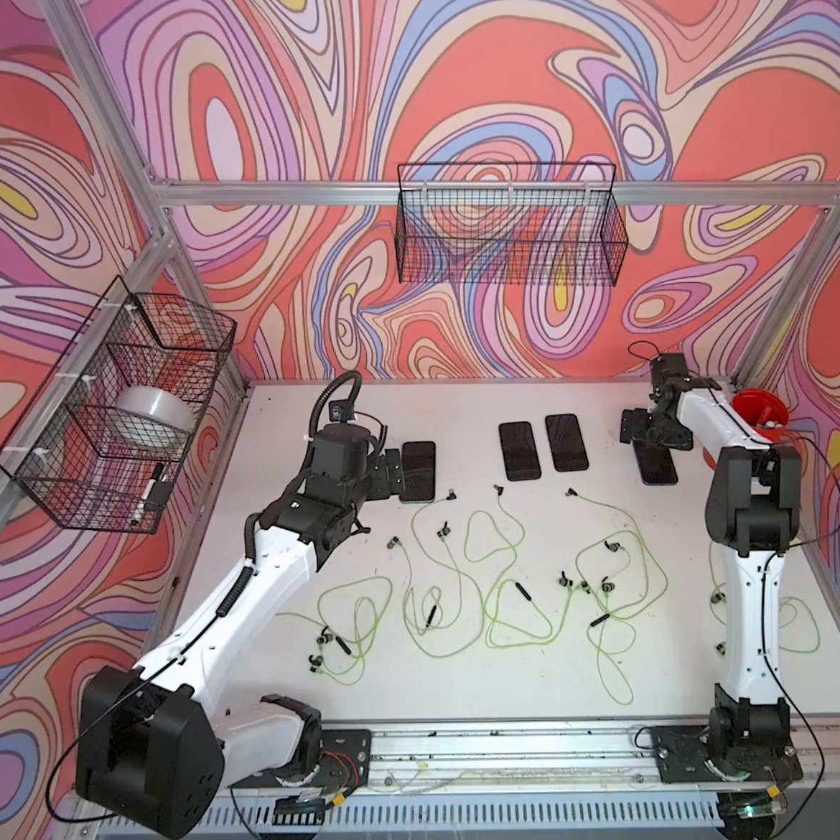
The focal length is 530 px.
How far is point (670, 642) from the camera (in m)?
0.859
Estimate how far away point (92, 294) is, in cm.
78.1
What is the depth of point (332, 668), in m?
0.835
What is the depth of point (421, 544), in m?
0.966
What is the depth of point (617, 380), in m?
1.243
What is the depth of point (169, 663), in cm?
42.4
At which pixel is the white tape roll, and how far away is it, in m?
(149, 413), 0.742 m
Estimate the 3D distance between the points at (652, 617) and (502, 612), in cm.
25.4
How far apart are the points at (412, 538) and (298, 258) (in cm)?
58.4
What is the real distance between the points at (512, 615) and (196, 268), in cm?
88.2
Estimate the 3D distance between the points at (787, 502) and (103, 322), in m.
0.978
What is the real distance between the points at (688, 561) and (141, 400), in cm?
92.7
